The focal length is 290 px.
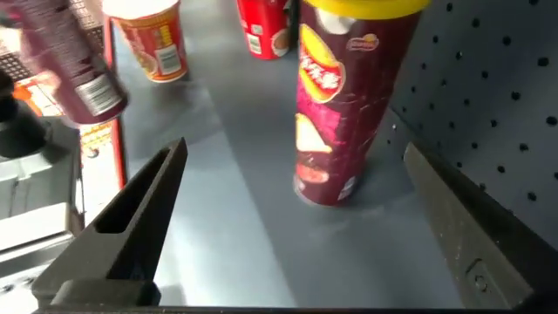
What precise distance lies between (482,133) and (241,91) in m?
0.297

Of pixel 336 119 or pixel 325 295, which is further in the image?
pixel 325 295

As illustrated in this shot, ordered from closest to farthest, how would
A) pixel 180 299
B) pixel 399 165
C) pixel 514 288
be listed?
pixel 514 288, pixel 180 299, pixel 399 165

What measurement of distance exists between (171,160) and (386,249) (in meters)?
0.242

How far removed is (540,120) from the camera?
0.593 ft

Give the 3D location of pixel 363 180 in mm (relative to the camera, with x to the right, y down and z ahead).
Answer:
(97, 27, 324)

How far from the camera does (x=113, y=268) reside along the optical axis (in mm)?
67

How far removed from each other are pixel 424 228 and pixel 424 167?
217 mm

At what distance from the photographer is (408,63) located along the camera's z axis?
0.891 feet

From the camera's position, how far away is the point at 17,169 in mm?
457

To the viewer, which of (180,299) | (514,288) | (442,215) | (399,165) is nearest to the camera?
(514,288)

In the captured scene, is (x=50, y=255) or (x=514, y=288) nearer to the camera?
(x=514, y=288)

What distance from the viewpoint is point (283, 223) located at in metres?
0.295

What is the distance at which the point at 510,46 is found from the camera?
0.182 metres

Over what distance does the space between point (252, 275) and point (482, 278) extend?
218 mm

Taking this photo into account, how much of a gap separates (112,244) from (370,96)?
153mm

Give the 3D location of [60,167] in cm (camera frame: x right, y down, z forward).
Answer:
(-36.1, 1.8, 47.0)

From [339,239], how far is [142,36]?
34.2cm

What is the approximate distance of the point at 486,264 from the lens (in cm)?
7.5

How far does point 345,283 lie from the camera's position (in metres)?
0.259

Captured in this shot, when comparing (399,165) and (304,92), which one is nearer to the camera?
(304,92)

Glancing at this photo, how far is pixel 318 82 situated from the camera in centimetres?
17.7

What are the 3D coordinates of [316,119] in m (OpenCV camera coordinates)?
(0.028, -0.027, 0.202)
